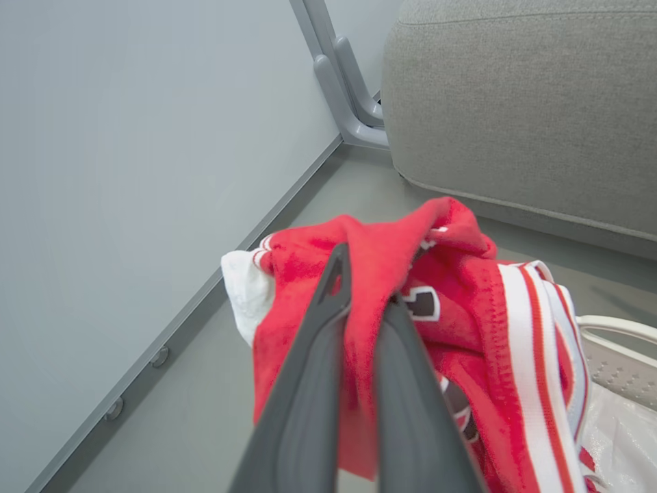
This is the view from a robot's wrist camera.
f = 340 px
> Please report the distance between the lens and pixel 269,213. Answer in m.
around 0.62 m
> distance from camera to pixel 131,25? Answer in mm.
around 376 mm
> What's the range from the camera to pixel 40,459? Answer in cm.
around 44 cm
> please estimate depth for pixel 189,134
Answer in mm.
around 465 mm
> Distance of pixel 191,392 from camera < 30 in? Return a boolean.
true
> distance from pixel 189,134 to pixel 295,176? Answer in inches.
around 9 in
